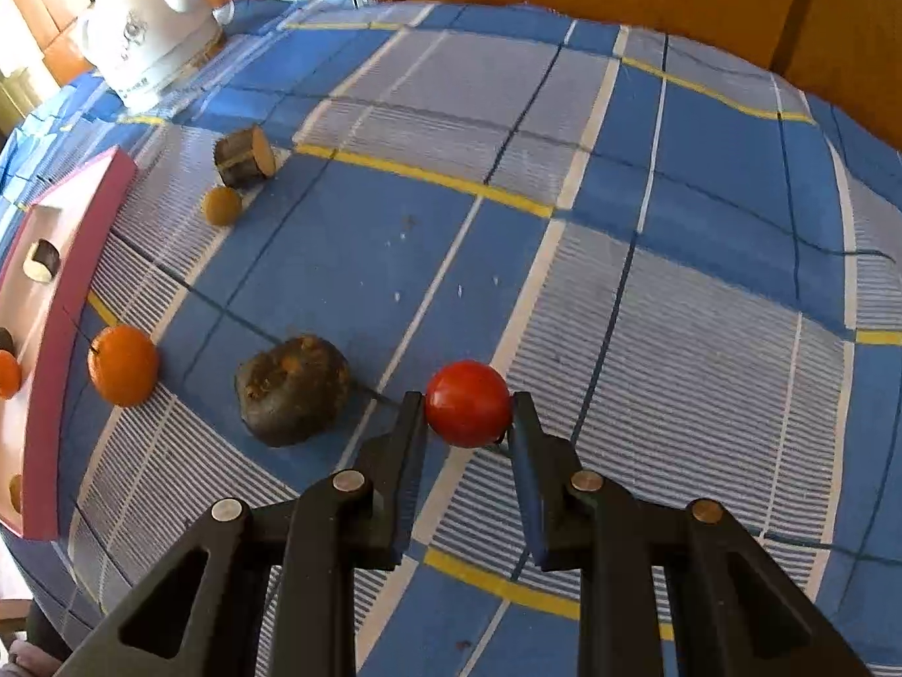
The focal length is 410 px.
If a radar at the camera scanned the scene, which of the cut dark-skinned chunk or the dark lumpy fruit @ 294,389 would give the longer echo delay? The cut dark-skinned chunk
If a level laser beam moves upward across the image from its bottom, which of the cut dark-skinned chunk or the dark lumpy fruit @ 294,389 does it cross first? The dark lumpy fruit
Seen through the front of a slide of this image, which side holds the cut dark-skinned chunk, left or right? Left
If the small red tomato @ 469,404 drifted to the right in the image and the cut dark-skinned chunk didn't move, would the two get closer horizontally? No
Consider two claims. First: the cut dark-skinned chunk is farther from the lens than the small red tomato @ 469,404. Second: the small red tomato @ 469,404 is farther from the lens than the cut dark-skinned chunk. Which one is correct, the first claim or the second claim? The first claim
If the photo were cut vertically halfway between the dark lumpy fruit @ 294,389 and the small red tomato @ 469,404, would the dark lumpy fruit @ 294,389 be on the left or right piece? Left
